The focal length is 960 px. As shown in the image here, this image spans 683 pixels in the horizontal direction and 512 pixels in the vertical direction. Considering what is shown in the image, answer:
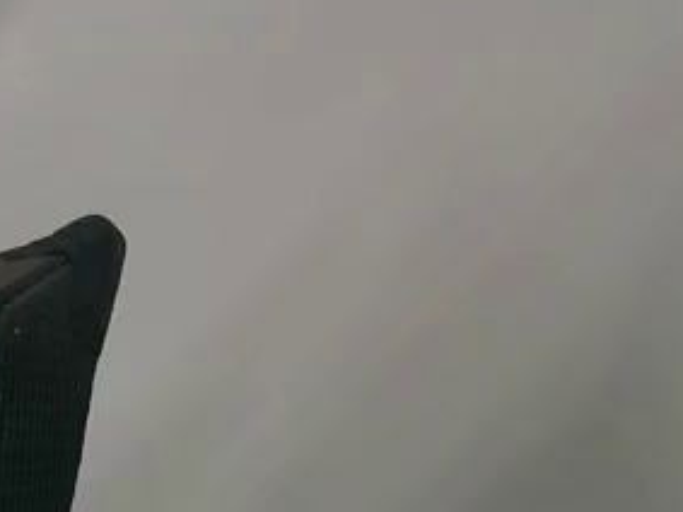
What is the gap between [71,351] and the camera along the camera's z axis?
86 millimetres

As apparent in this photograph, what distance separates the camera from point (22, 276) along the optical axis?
0.08m

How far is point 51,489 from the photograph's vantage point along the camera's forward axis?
3.24 inches

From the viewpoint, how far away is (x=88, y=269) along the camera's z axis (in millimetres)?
92

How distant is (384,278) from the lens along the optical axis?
0.692 ft
